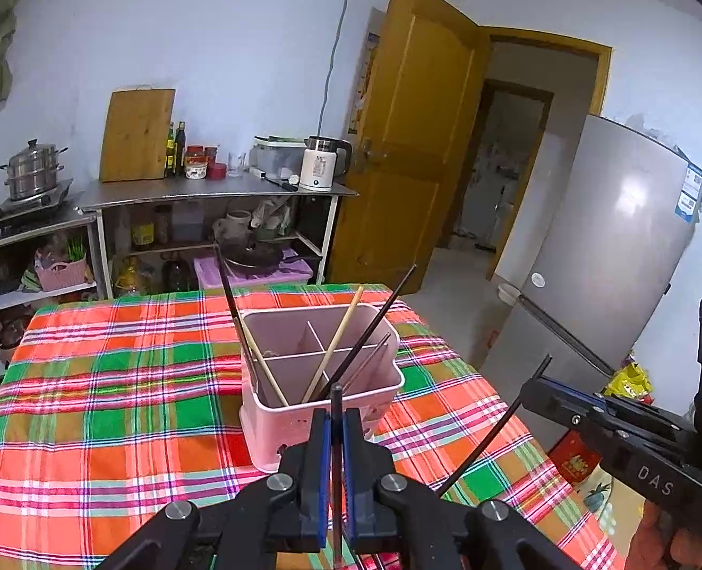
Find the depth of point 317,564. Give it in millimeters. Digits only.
215
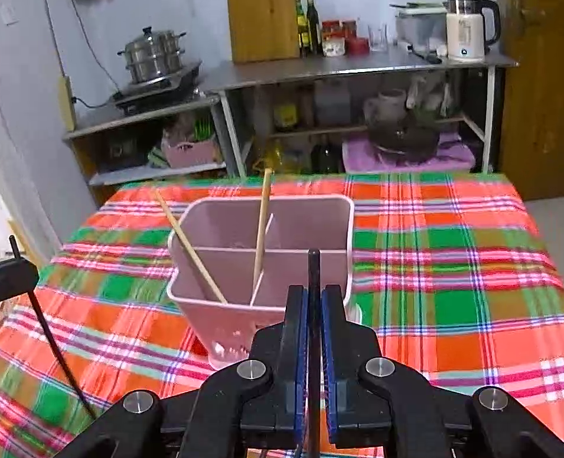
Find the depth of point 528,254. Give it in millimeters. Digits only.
363
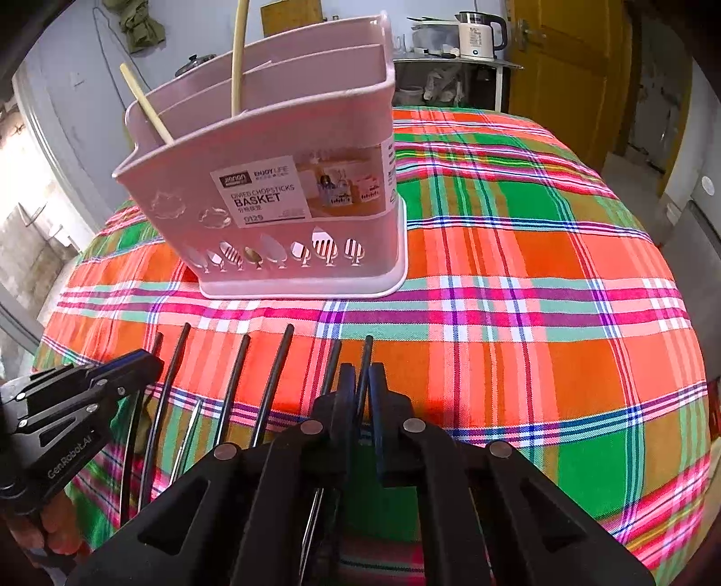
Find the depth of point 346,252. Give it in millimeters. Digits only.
136
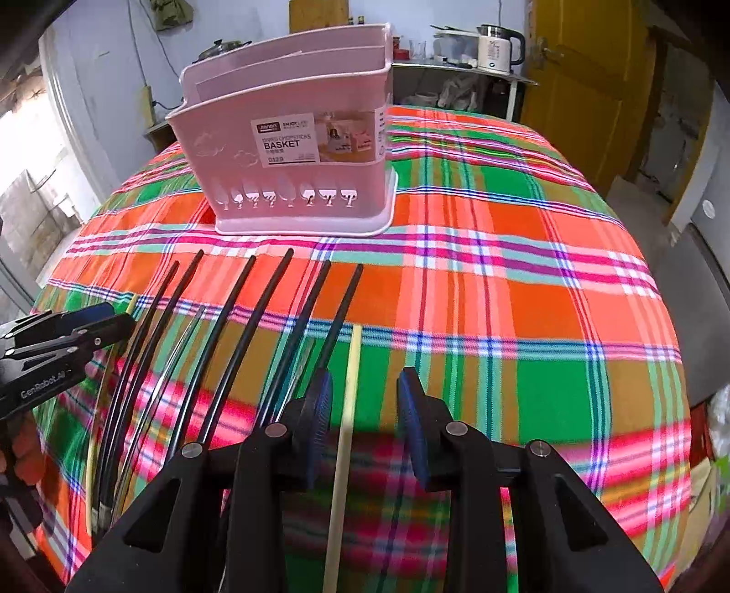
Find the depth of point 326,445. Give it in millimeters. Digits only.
113
